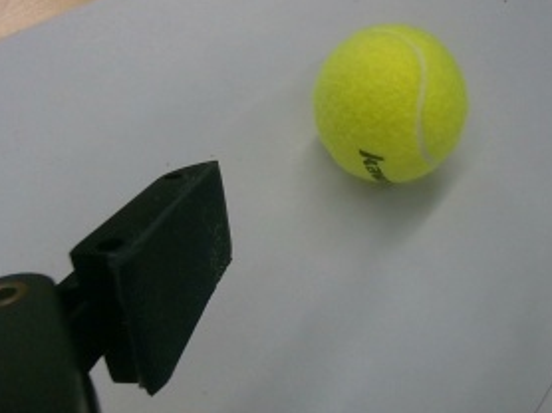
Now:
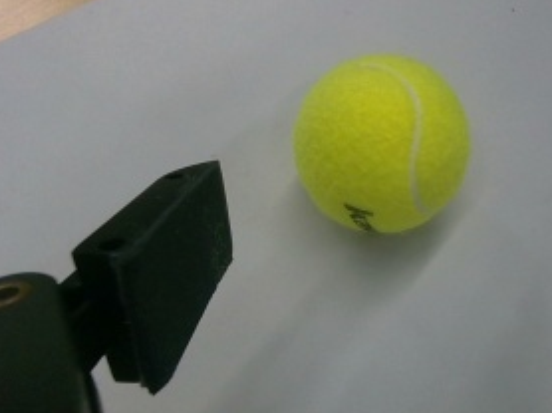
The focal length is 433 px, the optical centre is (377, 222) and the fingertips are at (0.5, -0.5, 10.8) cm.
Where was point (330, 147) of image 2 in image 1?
[348, 99]
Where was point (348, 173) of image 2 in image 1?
[363, 121]
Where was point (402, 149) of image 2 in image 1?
[410, 100]
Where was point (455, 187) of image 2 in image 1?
[455, 138]
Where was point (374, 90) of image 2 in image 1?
[385, 50]
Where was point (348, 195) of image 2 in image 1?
[363, 141]
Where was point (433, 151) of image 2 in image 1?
[436, 103]
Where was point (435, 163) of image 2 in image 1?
[438, 114]
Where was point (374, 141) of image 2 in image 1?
[386, 92]
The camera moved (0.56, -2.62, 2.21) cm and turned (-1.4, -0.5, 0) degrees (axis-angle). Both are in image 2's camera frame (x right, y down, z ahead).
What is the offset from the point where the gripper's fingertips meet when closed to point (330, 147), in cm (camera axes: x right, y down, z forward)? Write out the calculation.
In image 1: (348, 99)
Lens distortion: small
Without the rotation = (348, 99) rotated by (1.4, 0.5, 0) degrees = (352, 88)
Shift in y = 88 - 147 = -59 px
Pixels from centre = 88 - 222 = -134 px
Depth = (focal length * move down - pixels from centre * move ahead) / shift = (433 * (-2.62) - (-134) * 2.21) / (-59) = (-1134.46 - (-296.14)) / (-59) = -838.32 / (-59) = 14.2 cm
Right of the camera = (x - centre x) * depth / focal length = (330 - 377) * 14.2 / 433 = -1.5 cm
Down from the camera = (y - centre y) * depth / focal length = (147 - 222) * 14.2 / 433 = -2.5 cm
Offset = (right, down, depth) - fingertips = (-1.5, -2.5, 14.2) - (0.5, -0.5, 10.8) = (-2.0, -2.0, 3.4) cm
Is that point where the fingertips would close? no
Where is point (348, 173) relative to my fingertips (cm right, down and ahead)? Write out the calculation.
In image 1: (363, 121)
Lens distortion: small
Without the rotation = (363, 121) rotated by (1.4, 0.5, 0) degrees = (367, 110)
Shift in y = 110 - 173 = -63 px
Pixels from centre = 110 - 222 = -112 px
Depth = (focal length * move down - pixels from centre * move ahead) / shift = (433 * (-2.62) - (-112) * 2.21) / (-63) = (-1134.46 - (-247.52)) / (-63) = -886.94 / (-63) = 14.1 cm
Right of the camera = (x - centre x) * depth / focal length = (348 - 377) * 14.1 / 433 = -0.9 cm
Down from the camera = (y - centre y) * depth / focal length = (173 - 222) * 14.1 / 433 = -1.6 cm
Offset = (right, down, depth) - fingertips = (-0.9, -1.6, 14.1) - (0.5, -0.5, 10.8) = (-1.4, -1.1, 3.3) cm
Is that point where the fingertips would close? no
